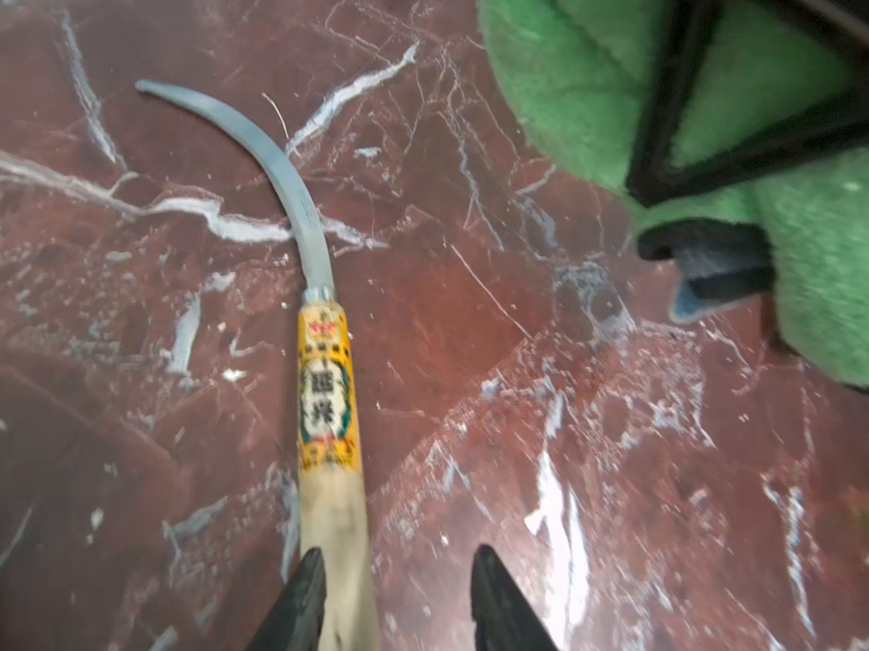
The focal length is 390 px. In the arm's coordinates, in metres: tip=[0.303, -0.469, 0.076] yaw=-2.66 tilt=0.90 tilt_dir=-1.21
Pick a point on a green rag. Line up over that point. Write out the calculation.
Green rag: at (848, 213)
Spot straight below the gripper: (375, 550)
Error right in the picture ≈ 0.101 m
Error up in the picture ≈ 0.070 m
Picture right, in the arm's axes = (cos(yaw), sin(yaw)) = (cos(-2.66), sin(-2.66)) = (-0.886, -0.463)
Picture up, in the arm's axes = (-sin(yaw), cos(yaw)) = (0.463, -0.886)
Move = error right × picture right + error up × picture up = 0.101 × (-0.886, -0.463) + 0.070 × (0.463, -0.886) = (-0.057, -0.109) m
Goal = tip + move = (0.303, -0.469) + (-0.057, -0.109) = (0.246, -0.578) m
Length of the move = √((-0.057)² + (-0.109)²) = 0.123 m
Lined up to begin with (within 0.02 m)? 0.123 ≥ 0.02, so no
